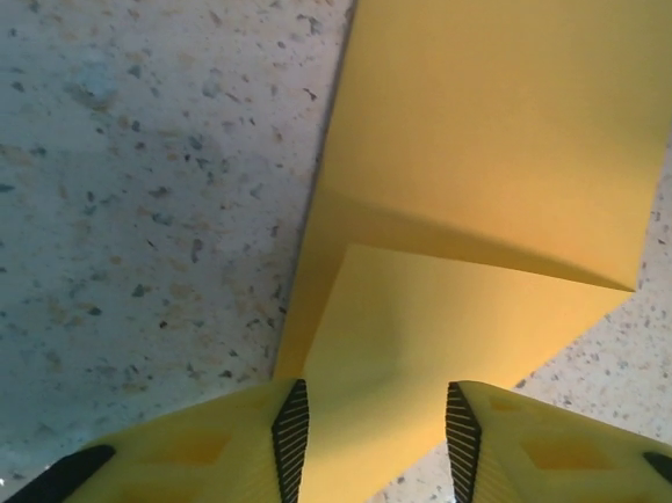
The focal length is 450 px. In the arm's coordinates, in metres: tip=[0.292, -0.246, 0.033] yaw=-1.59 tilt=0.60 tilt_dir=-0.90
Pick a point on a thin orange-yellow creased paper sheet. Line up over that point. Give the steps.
Thin orange-yellow creased paper sheet: pixel (508, 90)
Where the gripper would land: (344, 371)
Offset right in the picture ≈ 0.051 m
Offset up in the picture ≈ 0.071 m
Picture right, in the arm's axes = (cos(yaw), sin(yaw)) = (cos(-1.59), sin(-1.59)) = (-0.019, -1.000)
Picture up, in the arm's axes = (-sin(yaw), cos(yaw)) = (1.000, -0.019)
Move = offset right × picture right + offset up × picture up = 0.051 × (-0.019, -1.000) + 0.071 × (1.000, -0.019) = (0.070, -0.052) m
Goal = tip + move = (0.292, -0.246) + (0.070, -0.052) = (0.362, -0.298) m
Distance to move = √(0.070² + (-0.052)²) = 0.087 m
Lined up to begin with (within 0.02 m)? 0.087 ≥ 0.02, so no
